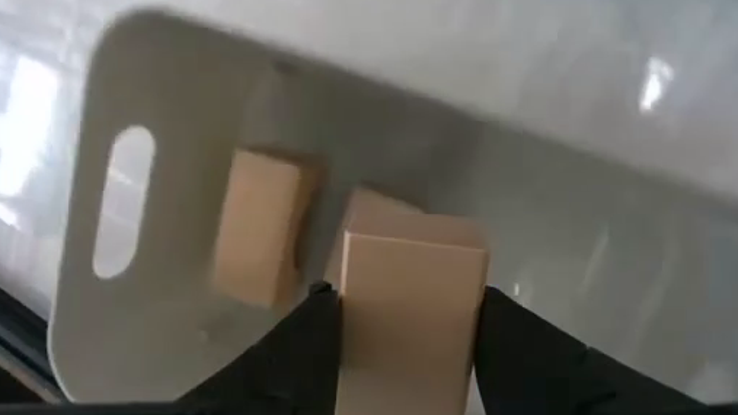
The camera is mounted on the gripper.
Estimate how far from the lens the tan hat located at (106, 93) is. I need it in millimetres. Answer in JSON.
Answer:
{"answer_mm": null}
How far away from the viewer does the tan block located at (406, 341) sit? I need it in millimetres. Answer in JSON.
Answer:
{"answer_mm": 98}
Which of the two, pixel (371, 356) or the white bin located at (157, 337), is further from the camera? Answer in JSON.
Answer:
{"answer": "white bin located at (157, 337)"}
Any idea how far pixel (172, 290) is from pixel (348, 102)? I need it in millimetres. Answer in JSON.
Answer:
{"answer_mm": 109}
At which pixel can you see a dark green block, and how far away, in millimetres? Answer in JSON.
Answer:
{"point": null, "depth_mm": null}
So which is further, pixel (153, 5) or pixel (718, 239)? Answer in JSON.
Answer:
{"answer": "pixel (153, 5)"}
